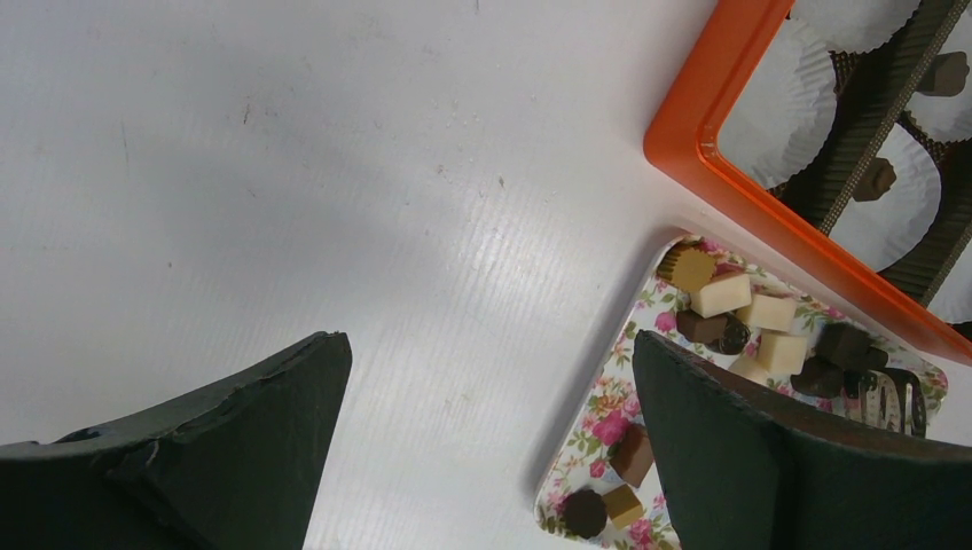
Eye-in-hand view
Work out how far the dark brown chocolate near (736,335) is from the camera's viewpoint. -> 0.322 meters
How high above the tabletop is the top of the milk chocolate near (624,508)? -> 0.021 meters
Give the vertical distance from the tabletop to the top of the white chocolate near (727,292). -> 0.019 meters
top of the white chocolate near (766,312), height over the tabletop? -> 0.019 meters
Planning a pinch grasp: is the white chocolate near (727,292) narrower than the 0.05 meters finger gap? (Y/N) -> Y
